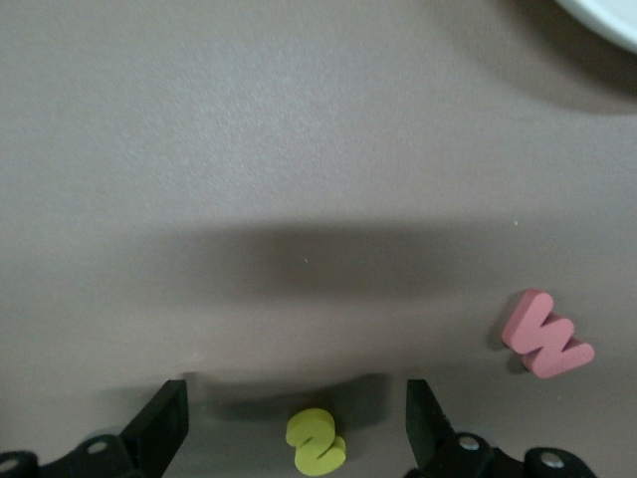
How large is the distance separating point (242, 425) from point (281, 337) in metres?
0.04

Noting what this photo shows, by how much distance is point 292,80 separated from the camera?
5.43 inches

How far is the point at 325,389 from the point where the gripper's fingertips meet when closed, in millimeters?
16

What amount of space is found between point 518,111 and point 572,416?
0.418 ft

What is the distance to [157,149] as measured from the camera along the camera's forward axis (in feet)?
0.46

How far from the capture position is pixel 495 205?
0.482 ft

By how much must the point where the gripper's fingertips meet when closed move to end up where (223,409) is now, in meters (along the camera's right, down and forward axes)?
(-0.029, 0.004, -0.010)

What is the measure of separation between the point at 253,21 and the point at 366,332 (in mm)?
122

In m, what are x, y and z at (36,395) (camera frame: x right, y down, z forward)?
(-0.112, 0.060, 0.150)

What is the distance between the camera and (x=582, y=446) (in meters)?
0.16

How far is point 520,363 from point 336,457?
0.272ft

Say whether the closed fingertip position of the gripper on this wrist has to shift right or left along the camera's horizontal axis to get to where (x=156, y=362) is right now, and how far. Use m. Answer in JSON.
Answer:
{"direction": "left", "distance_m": 0.054}

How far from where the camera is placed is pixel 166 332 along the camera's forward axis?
14.8cm

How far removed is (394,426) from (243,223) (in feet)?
0.34

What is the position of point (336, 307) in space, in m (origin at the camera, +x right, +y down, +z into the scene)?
(0.006, 0.025, 0.150)

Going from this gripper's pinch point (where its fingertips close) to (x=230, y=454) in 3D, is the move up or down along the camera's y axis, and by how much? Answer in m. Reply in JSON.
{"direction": "down", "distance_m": 0.024}

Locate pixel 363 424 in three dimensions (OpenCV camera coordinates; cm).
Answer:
(1.7, 7.4, 15.7)

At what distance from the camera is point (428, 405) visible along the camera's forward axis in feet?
0.42

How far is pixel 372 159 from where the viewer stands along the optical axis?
143 mm

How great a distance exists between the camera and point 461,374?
156 millimetres

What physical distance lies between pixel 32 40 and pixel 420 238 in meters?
0.15

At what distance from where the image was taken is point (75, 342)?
148mm
